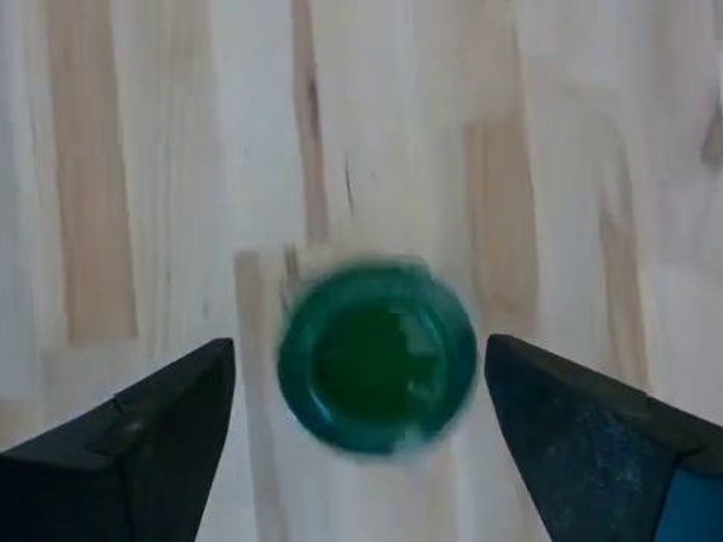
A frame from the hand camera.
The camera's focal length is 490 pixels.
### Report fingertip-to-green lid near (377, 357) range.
approximately 0.3 in

